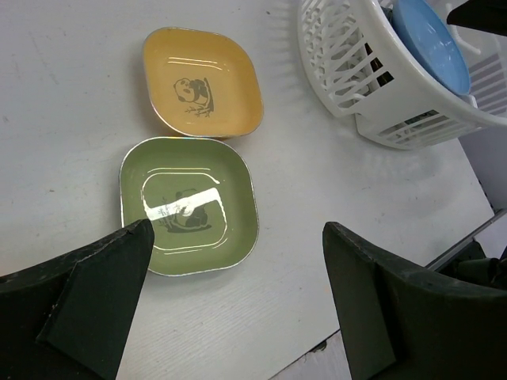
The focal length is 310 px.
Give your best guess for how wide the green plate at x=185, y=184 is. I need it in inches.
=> ~5.6 in
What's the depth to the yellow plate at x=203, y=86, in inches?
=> ~15.9 in
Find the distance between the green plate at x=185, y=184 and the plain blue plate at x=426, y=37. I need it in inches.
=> ~17.1 in
